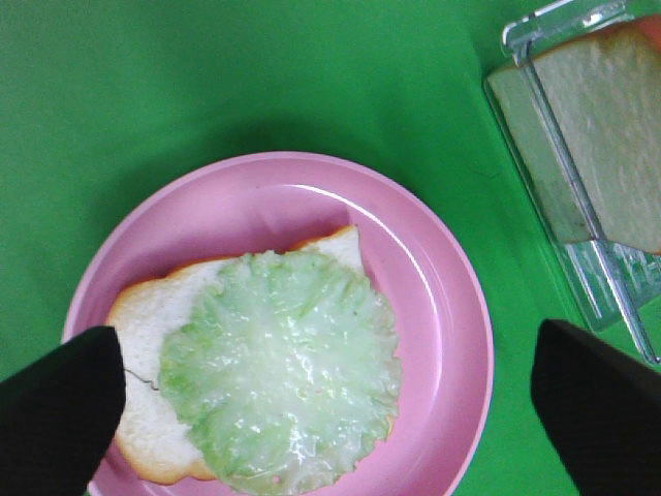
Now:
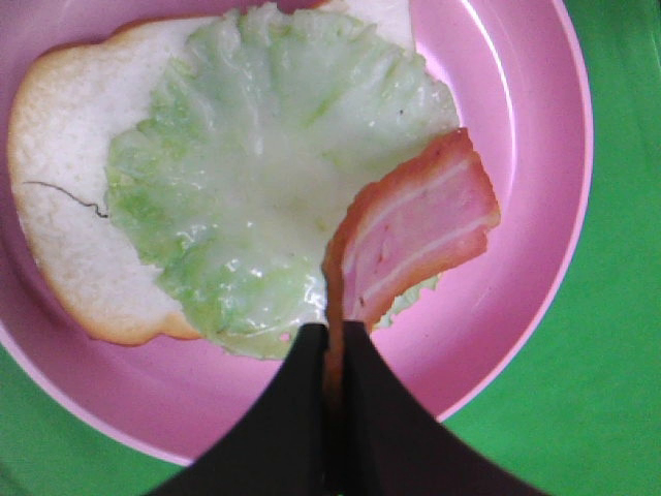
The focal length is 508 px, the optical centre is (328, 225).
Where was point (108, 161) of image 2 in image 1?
[162, 352]
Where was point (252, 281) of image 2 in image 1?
[252, 435]
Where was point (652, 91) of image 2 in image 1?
[546, 285]
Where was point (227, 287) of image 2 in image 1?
[235, 440]
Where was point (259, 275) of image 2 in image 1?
[258, 431]
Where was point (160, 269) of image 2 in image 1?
[190, 426]
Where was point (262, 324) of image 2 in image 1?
[259, 469]
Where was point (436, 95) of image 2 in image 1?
[378, 302]
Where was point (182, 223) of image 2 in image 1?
[207, 394]
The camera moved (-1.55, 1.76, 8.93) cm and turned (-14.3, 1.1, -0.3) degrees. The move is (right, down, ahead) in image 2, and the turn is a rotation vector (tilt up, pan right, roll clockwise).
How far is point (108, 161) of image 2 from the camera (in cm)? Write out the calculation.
Match in image 1: (162, 352)
Lens distortion: small
With the camera's turn undone = (162, 352) rotated by (14.3, -1.1, 0.3) degrees = (156, 222)
Disparity in y = 222 - 161 = 61 px
Pixels from centre = 222 - 225 = -3 px
Depth = (focal length · move down - pixels from centre · move ahead) / disparity = (508 · 1.76 - (-3) · 8.93) / 61 = (894.08 - (-26.79)) / 61 = 920.87 / 61 = 15.1 cm
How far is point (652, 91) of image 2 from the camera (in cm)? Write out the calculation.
Match in image 1: (546, 285)
Lens distortion: small
With the camera's turn undone = (546, 285) rotated by (14.3, -1.1, 0.3) degrees = (535, 159)
Disparity in x = 535 - 652 = -117 px
Pixels from centre = 535 - 328 = 207 px
Depth = (focal length · move right - pixels from centre · move ahead) / disparity = (508 · (-1.55) - 207 · 8.93) / (-117) = (-787.4 - 1848.51) / (-117) = -2635.91 / (-117) = 22.5 cm
